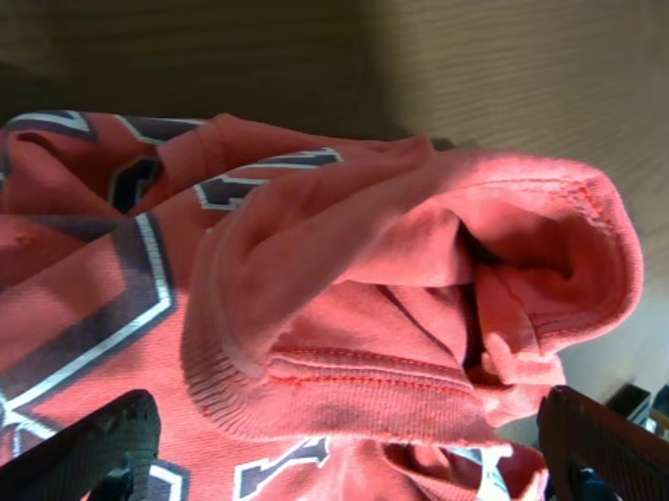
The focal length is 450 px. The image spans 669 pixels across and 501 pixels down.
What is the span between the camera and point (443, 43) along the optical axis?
208 millimetres

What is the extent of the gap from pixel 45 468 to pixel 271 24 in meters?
0.148

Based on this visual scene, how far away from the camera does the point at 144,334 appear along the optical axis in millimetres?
113

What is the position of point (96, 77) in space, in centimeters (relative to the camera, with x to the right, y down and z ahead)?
(-7.0, -5.1, 13.6)

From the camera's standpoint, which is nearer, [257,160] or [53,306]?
[53,306]

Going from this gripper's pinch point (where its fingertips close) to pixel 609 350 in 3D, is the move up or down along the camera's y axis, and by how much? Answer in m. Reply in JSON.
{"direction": "down", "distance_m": 0.058}

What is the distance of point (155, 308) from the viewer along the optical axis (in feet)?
0.373

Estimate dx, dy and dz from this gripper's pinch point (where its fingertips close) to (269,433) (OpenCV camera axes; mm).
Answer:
(-16, 5, 2)

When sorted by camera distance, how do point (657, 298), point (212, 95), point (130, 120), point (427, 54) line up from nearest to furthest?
1. point (130, 120)
2. point (212, 95)
3. point (427, 54)
4. point (657, 298)

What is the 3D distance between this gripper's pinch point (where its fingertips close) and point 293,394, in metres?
0.014

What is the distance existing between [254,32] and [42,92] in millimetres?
69

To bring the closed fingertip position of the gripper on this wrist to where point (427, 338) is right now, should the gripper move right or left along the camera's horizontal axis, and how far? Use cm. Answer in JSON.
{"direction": "right", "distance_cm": 2.4}

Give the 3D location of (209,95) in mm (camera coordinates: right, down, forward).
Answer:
(-42, -53, 155)

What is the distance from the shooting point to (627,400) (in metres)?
0.442

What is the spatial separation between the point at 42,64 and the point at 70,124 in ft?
0.077

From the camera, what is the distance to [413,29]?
19.6 centimetres

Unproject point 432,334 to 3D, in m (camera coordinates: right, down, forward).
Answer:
(0.028, 0.024, 0.128)

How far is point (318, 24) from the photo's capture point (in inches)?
6.74

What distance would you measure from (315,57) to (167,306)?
11.2 centimetres

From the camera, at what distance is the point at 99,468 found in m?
0.076

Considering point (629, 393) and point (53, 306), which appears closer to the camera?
point (53, 306)

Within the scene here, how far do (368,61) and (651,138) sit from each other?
29.4cm

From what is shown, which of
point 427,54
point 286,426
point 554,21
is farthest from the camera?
point 554,21

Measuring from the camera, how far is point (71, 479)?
69mm

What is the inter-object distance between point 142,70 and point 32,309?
80 millimetres

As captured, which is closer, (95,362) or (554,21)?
(95,362)

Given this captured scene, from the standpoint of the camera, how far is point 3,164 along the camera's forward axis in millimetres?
113
